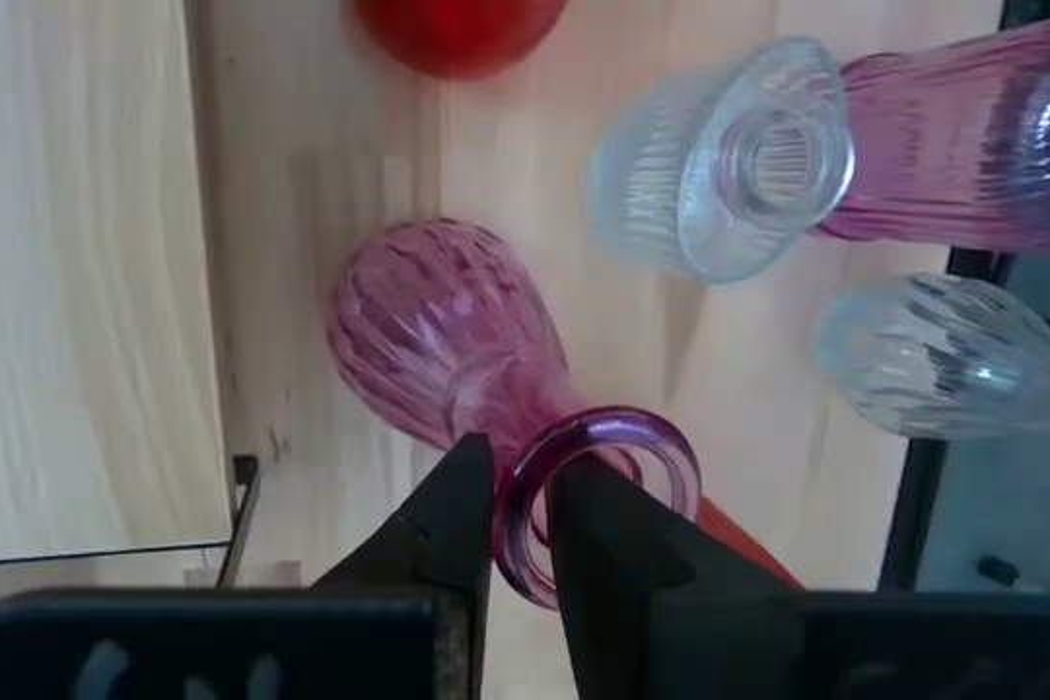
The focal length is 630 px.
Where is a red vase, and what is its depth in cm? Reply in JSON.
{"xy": [455, 37], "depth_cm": 17.2}
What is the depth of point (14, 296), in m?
0.164
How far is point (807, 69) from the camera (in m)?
0.160
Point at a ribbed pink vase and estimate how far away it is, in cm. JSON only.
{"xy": [965, 109], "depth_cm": 16.5}
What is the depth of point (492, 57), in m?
0.182
